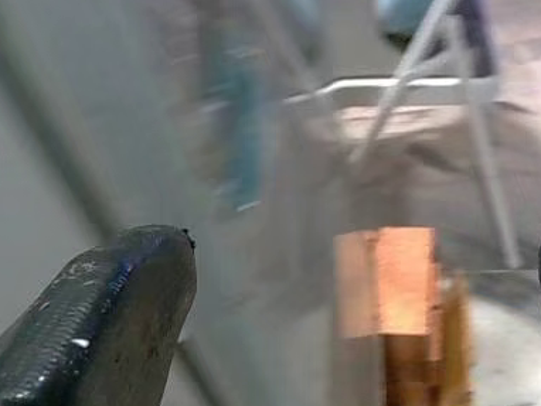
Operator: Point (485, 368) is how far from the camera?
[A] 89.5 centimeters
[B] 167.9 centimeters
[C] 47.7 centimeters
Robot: A
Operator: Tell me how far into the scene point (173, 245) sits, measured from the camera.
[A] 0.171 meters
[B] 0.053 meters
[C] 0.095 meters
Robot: C
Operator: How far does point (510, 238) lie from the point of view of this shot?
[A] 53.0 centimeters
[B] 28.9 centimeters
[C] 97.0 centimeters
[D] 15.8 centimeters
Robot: C
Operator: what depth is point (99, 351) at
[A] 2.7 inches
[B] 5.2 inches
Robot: A
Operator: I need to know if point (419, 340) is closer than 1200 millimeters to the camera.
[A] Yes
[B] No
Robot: A
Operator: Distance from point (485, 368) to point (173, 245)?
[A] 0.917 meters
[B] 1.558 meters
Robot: A
